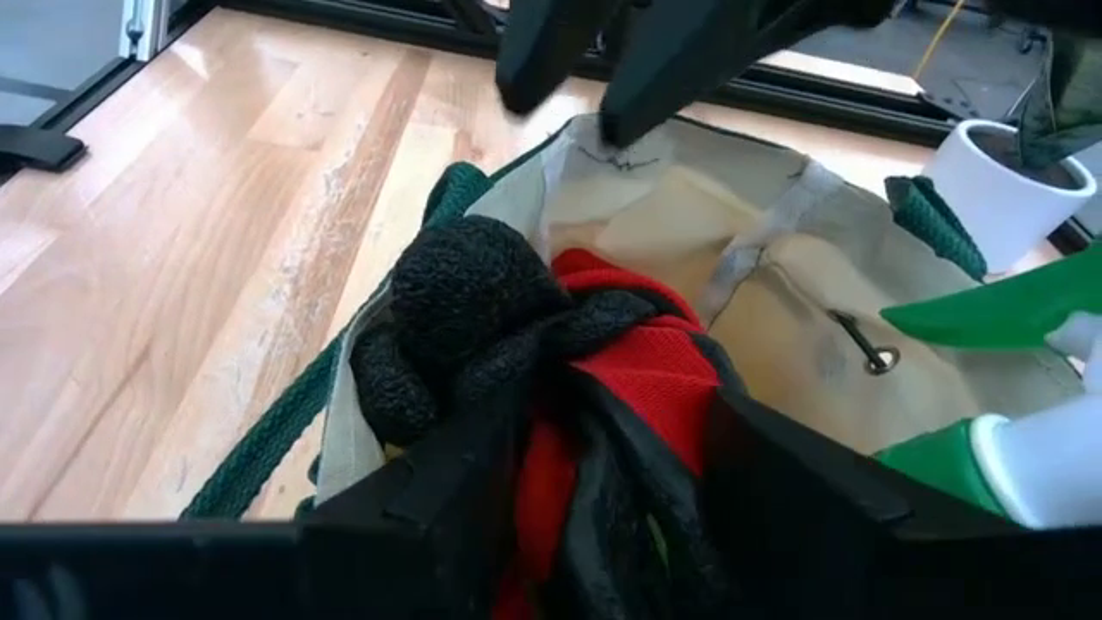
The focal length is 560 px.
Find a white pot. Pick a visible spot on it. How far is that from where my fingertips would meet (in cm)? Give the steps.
Where the fingertips would meet: pixel (609, 409), depth: about 10.9 cm
White pot: pixel (1011, 209), depth: about 37.5 cm
Forward = object depth - fingertip depth = 37.5 - 10.9 = 26.6 cm
Right of the fingertips: about 29.9 cm
Down from the fingertips: about -9.0 cm
Total distance = sqrt(forward^2 + right^2 + down^2) = sqrt(26.6^2 + 29.9^2 + (-9.0)^2) = 41.0 cm
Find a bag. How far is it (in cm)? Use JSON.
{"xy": [706, 207], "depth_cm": 19.1}
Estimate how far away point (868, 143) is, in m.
0.525
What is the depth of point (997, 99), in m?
2.889
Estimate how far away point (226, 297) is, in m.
0.271
